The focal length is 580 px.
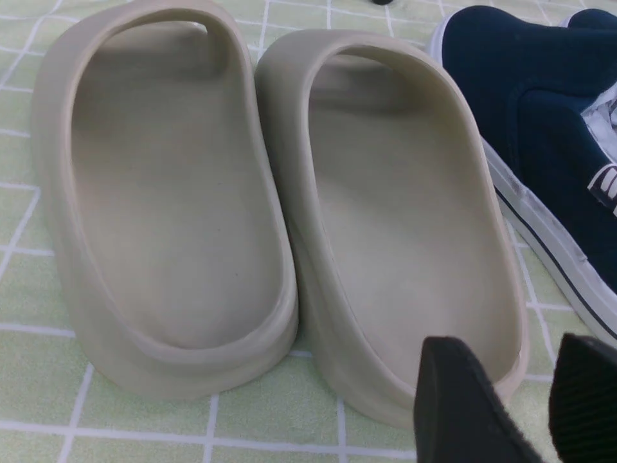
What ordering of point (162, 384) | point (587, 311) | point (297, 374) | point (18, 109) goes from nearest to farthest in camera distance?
point (162, 384)
point (297, 374)
point (587, 311)
point (18, 109)

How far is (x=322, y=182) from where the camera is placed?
28.5 cm

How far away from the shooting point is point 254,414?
8.49 inches

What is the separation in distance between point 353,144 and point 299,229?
91mm

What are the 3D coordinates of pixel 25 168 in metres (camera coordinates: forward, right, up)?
(0.284, -0.140, 0.031)

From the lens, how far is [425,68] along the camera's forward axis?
10.38 inches

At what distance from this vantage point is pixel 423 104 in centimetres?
29.4

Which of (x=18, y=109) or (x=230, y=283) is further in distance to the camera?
(x=18, y=109)

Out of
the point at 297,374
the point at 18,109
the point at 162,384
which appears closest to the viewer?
the point at 162,384

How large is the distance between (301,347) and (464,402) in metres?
0.151

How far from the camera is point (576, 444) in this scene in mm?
107

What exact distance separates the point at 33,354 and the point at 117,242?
0.174ft

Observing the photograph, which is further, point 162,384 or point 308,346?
point 308,346

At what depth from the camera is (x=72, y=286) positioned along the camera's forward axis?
8.41 inches

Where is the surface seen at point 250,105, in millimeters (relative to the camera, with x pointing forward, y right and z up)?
(263, -26, 57)

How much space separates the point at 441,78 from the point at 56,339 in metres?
0.197

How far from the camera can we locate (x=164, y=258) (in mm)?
238

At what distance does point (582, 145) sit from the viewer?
271 millimetres

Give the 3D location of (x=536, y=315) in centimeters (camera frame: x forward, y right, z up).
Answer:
(27.3, 10.6, -3.9)

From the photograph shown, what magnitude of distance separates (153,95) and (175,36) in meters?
0.043

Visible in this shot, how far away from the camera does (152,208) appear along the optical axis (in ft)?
0.843

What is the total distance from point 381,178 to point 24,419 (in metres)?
0.192
